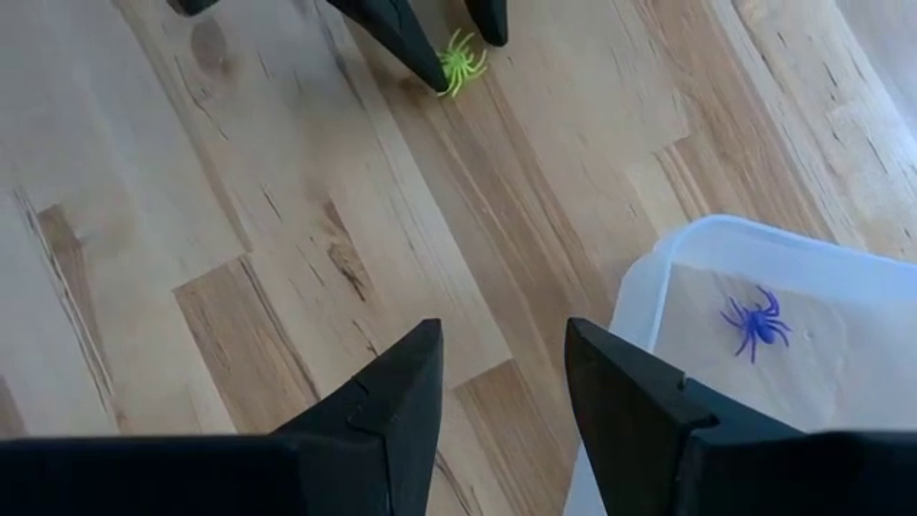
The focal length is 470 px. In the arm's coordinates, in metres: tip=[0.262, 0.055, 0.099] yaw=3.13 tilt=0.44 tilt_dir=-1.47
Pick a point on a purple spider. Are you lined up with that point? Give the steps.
Purple spider: pixel (760, 324)
Where the gripper would land: (503, 315)
Error right in the image ≈ 0.122 m
Error up in the image ≈ -0.004 m
Image right, in the arm's axes = (cos(yaw), sin(yaw)) = (cos(3.13), sin(3.13)) = (-1.000, 0.012)
Image up, in the arm's axes = (-sin(yaw), cos(yaw)) = (-0.012, -1.000)
Move = error right · image right + error up · image up = 0.122 · (-1.000, 0.012) + (-0.004) · (-0.012, -1.000) = (-0.122, 0.005) m
New position = tip + move = (0.262, 0.055) + (-0.122, 0.005) = (0.140, 0.060) m
Distance to move = √((-0.122)² + 0.005²) = 0.122 m
Lined up (within 0.02 m)? 0.122 ≥ 0.02, so no
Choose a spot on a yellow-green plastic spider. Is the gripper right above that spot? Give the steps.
Yellow-green plastic spider: pixel (463, 70)
Where the gripper would land: (503, 315)
Error right in the image ≈ -0.018 m
Error up in the image ≈ 0.119 m
Image right, in the arm's axes = (cos(yaw), sin(yaw)) = (cos(3.13), sin(3.13)) = (-1.000, 0.012)
Image up, in the arm's axes = (-sin(yaw), cos(yaw)) = (-0.012, -1.000)
Move = error right · image right + error up · image up = -0.018 · (-1.000, 0.012) + 0.119 · (-0.012, -1.000) = (0.017, -0.119) m
New position = tip + move = (0.262, 0.055) + (0.017, -0.119) = (0.279, -0.064) m
Distance to move = √(0.017² + (-0.119)²) = 0.120 m
Lined up (within 0.02 m)? 0.120 ≥ 0.02, so no
